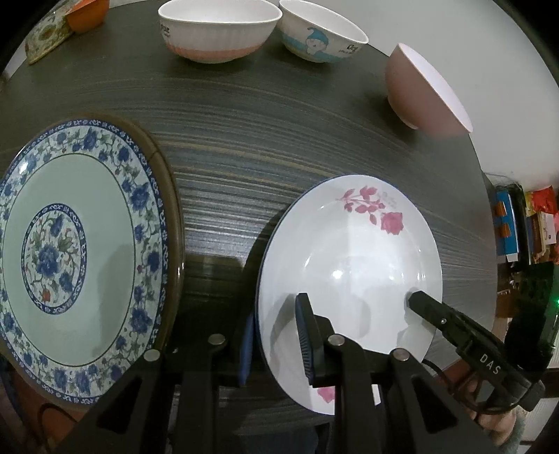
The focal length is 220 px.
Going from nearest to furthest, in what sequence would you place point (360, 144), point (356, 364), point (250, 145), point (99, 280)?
point (356, 364), point (99, 280), point (250, 145), point (360, 144)

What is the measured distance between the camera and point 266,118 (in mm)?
137

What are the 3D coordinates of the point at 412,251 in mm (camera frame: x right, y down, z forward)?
(107, 10, 147)

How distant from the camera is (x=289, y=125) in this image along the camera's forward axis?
14.3cm

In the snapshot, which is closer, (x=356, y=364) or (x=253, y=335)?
(x=356, y=364)

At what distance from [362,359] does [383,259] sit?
3.89 inches

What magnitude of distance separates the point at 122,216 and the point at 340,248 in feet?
0.428

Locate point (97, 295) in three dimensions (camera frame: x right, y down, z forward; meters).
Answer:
(-0.093, 0.029, 0.080)

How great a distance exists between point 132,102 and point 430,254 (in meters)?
0.262

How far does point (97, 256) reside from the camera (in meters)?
0.083

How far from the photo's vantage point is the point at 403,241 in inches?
5.76

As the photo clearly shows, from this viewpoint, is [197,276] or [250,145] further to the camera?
[250,145]

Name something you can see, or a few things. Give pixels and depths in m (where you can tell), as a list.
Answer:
- blue floral plate (77,251)
- patterned box (66,24)
- dark table (265,139): 0.134 m

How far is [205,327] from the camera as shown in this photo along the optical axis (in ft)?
0.343

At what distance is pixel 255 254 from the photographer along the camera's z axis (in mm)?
120

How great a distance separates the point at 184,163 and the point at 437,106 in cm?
21.9

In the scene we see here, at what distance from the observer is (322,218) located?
0.418 feet

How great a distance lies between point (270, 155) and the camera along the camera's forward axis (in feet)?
0.437
